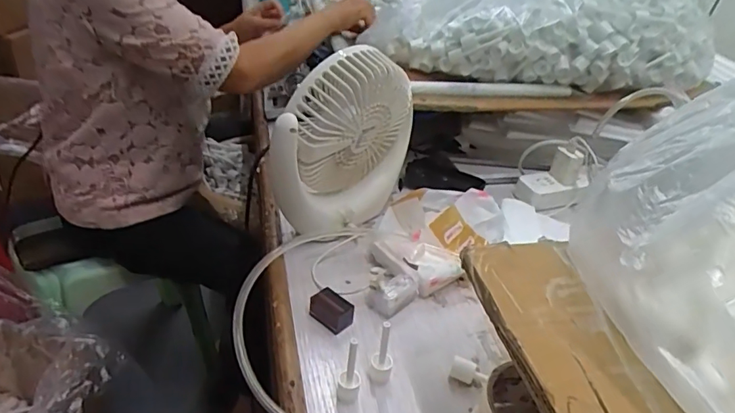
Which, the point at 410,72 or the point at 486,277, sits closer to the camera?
the point at 486,277

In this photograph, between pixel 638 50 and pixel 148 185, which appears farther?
pixel 148 185

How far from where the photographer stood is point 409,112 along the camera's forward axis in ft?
1.98

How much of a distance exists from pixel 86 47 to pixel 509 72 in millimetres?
620

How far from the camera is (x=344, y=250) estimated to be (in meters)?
0.59

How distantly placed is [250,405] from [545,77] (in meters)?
0.82

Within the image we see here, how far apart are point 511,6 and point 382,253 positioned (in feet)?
1.35

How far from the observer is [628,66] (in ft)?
2.38

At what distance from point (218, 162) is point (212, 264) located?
224 mm

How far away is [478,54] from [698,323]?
0.53 meters

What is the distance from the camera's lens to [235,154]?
1039 mm

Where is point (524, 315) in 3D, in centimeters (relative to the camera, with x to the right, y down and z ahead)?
(10.0, 7.0, 32.0)

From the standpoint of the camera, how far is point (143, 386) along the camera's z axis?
79.6cm

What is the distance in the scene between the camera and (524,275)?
35.4 cm

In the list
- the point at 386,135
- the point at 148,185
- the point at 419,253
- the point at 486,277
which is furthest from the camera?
the point at 148,185

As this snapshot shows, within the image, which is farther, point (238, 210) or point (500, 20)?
point (238, 210)

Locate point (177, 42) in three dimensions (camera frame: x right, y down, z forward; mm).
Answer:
(-268, -232, 709)

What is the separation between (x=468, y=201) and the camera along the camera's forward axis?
57.6cm

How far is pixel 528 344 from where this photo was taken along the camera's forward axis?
0.972ft

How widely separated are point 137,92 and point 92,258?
0.35m

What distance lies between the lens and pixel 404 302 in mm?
514

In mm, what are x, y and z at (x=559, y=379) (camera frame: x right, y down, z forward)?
(105, 95, 274)

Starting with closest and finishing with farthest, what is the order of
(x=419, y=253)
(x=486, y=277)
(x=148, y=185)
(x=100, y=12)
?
(x=486, y=277)
(x=419, y=253)
(x=100, y=12)
(x=148, y=185)
